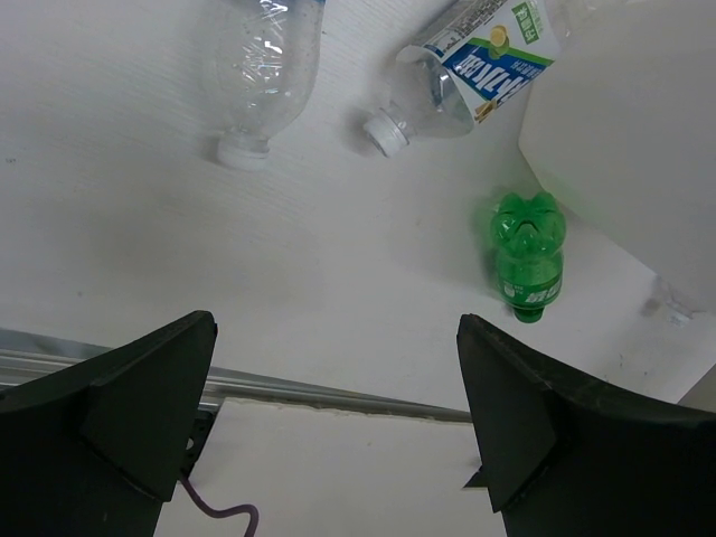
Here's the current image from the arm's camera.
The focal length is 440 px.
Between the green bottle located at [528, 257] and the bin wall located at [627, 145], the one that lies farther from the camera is the green bottle.
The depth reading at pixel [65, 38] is 25.4 cm.
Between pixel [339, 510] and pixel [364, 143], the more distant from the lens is pixel [339, 510].
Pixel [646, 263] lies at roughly 29.8 cm from the camera.
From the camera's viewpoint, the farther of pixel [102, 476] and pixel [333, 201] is pixel [333, 201].
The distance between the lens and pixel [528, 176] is 40.6 cm.
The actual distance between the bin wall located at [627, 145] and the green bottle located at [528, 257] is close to 12.6 cm.
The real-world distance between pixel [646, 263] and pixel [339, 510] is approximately 49.3 cm.
